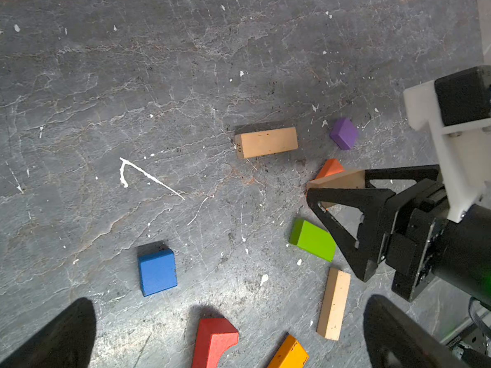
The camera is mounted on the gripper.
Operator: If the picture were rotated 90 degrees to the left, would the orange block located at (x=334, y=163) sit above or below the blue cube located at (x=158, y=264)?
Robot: Above
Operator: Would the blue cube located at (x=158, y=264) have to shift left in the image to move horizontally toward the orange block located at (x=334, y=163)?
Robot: No
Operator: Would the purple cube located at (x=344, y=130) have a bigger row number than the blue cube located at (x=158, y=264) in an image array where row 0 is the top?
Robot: No
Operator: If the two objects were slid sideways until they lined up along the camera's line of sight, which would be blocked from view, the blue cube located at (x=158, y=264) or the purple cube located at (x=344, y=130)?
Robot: The purple cube
